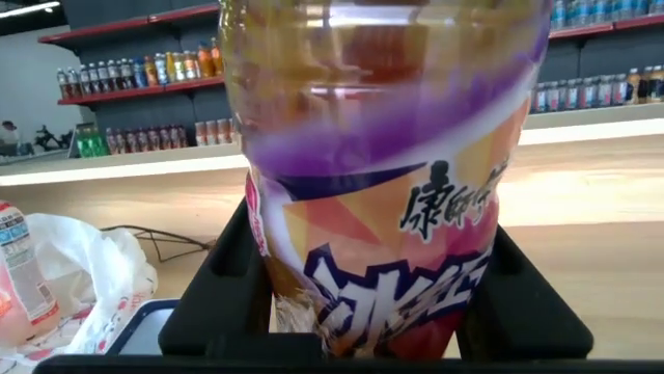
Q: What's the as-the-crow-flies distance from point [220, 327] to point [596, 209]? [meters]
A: 0.59
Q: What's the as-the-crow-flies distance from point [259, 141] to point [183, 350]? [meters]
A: 0.04
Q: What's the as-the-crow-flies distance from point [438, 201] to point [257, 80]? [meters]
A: 0.04
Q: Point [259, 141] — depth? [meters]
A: 0.06
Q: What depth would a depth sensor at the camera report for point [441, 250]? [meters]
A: 0.07
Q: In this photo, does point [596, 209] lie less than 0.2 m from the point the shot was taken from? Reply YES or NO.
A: NO
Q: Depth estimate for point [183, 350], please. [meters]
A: 0.06
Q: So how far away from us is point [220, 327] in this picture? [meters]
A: 0.07
